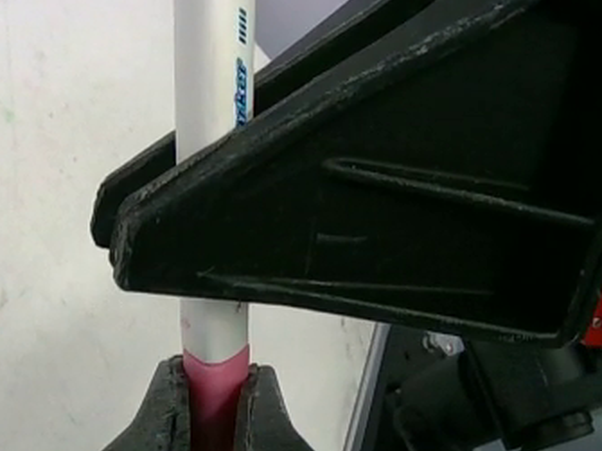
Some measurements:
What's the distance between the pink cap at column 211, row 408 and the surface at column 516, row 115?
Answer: approx. 7.1 centimetres
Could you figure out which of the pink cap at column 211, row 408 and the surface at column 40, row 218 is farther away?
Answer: the surface at column 40, row 218
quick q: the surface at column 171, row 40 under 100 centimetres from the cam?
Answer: yes
